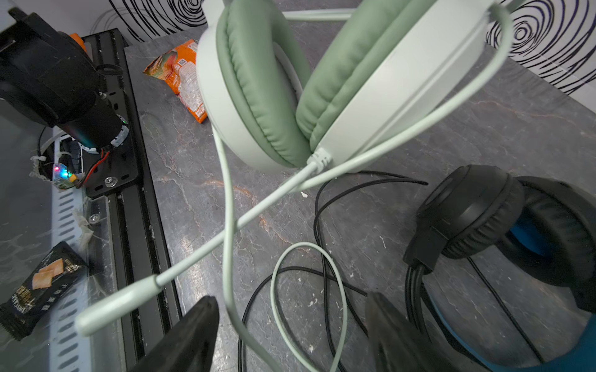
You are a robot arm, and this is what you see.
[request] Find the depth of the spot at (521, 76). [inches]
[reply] 15.8
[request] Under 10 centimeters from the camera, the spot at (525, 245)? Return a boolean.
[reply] False
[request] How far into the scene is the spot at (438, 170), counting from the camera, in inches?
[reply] 12.2
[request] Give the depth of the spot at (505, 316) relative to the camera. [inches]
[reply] 9.0
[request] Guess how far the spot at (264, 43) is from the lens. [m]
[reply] 0.102
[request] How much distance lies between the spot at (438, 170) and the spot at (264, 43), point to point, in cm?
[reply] 31.7
